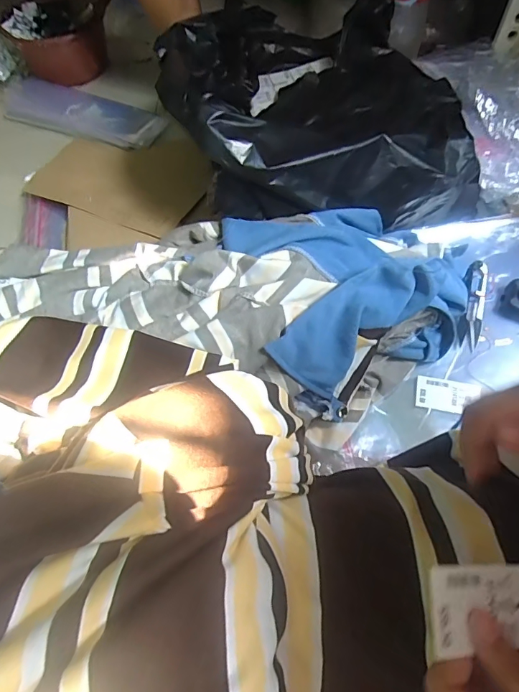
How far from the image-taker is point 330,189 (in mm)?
474

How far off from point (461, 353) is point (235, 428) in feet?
1.10

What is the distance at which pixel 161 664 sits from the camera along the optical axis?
207 mm

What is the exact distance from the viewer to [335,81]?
0.58 metres

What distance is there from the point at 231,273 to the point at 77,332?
0.563 feet

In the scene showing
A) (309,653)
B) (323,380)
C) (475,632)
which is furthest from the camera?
(323,380)

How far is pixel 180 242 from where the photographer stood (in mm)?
522

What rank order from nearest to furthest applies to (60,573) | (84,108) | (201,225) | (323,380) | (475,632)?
1. (475,632)
2. (60,573)
3. (323,380)
4. (201,225)
5. (84,108)

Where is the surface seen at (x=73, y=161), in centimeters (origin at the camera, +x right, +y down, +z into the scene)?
(-28.2, -28.0, 64.7)

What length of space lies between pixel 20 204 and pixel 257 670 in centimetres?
68.4

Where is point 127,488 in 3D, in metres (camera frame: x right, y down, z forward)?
(-0.072, 0.078, 0.235)

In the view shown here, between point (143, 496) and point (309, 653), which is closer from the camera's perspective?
point (143, 496)

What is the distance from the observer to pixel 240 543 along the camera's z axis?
239 mm

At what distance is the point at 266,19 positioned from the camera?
621 mm

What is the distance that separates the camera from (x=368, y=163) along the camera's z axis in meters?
0.47

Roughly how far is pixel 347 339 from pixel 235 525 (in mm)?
237

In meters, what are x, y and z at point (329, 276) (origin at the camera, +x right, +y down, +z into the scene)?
(0.075, -0.074, 0.458)

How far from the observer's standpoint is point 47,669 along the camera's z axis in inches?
7.98

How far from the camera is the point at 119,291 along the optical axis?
1.509 feet

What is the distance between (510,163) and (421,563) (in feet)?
1.66

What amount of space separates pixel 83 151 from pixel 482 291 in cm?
60.4

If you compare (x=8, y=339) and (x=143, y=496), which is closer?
(x=143, y=496)

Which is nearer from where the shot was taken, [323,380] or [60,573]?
[60,573]
